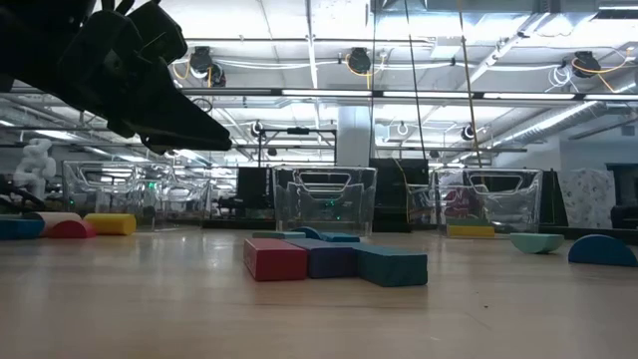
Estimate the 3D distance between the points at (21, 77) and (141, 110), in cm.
11.2
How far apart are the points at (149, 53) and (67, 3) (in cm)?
6.6
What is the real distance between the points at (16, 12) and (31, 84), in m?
0.056
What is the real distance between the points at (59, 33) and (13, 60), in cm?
4.0
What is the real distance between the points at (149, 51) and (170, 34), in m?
0.025
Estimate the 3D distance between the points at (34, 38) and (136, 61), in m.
0.089
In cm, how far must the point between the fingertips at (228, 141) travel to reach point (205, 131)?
2.8
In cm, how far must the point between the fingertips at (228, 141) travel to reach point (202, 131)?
3.0
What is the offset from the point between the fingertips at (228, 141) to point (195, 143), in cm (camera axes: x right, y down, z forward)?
-3.4, 0.1, 1.0
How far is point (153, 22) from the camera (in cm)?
28.2
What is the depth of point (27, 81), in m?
0.271
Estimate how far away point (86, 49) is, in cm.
20.1
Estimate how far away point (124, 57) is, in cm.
26.7
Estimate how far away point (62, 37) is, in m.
0.265
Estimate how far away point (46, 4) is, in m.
0.265
